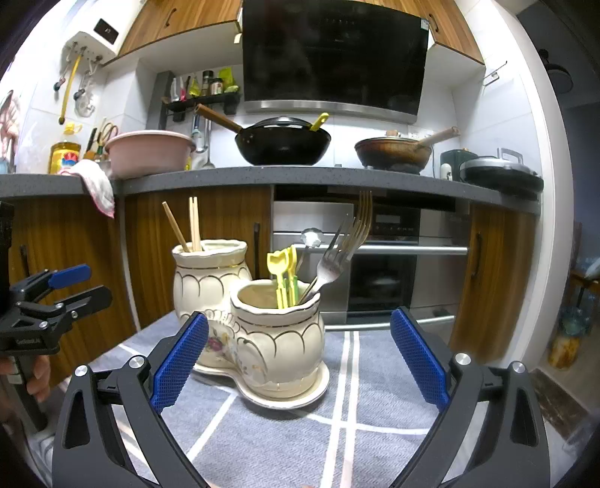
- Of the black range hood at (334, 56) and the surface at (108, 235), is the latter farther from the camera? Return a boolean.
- False
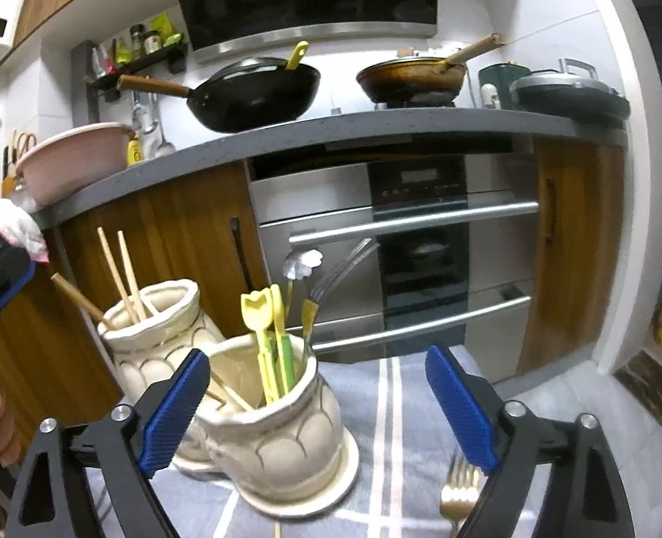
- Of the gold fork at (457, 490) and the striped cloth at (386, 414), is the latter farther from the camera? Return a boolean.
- True
